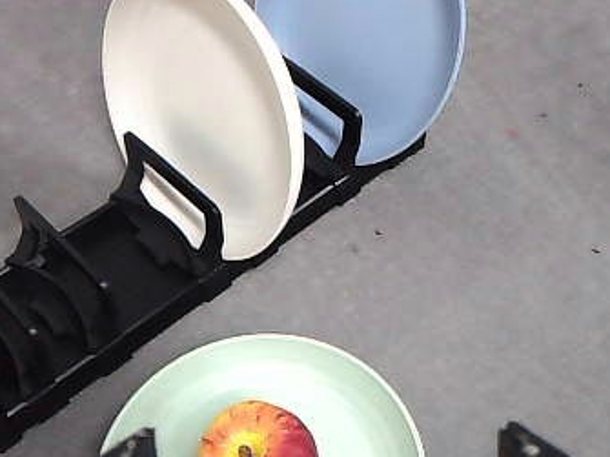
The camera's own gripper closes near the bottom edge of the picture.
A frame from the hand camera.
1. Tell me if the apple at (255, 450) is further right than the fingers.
no
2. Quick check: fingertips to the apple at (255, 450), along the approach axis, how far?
Estimated 11.4 in.
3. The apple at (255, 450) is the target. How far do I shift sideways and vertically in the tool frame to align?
Move 1.6 in left and 7.0 in down.
